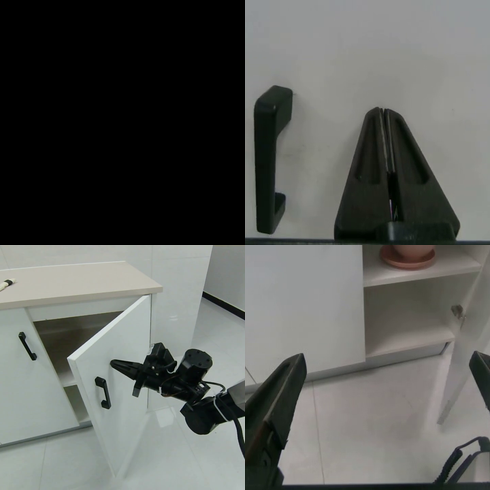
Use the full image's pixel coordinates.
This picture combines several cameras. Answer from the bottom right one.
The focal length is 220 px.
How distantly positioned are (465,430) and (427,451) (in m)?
0.162

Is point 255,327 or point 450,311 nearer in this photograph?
point 255,327

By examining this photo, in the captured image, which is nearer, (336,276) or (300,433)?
(336,276)

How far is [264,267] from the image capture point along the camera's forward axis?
49.4 cm

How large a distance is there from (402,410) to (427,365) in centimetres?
24.6

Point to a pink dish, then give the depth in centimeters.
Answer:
[407,255], 65.3 centimeters

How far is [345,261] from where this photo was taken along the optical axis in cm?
53.0

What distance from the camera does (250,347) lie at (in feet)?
2.126

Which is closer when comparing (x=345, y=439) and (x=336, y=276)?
(x=336, y=276)

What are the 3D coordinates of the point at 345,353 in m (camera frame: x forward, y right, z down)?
(0.767, -0.073, -0.047)

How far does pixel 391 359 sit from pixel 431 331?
7.71 inches

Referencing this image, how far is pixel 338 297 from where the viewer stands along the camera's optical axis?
598 mm

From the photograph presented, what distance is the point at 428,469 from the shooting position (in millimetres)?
683

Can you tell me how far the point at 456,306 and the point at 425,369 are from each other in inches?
10.78

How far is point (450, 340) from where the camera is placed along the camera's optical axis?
34.49 inches

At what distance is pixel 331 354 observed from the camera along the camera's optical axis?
75.3cm

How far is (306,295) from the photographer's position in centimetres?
57.0

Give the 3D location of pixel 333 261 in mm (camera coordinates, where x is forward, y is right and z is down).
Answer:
(522, -78, -246)
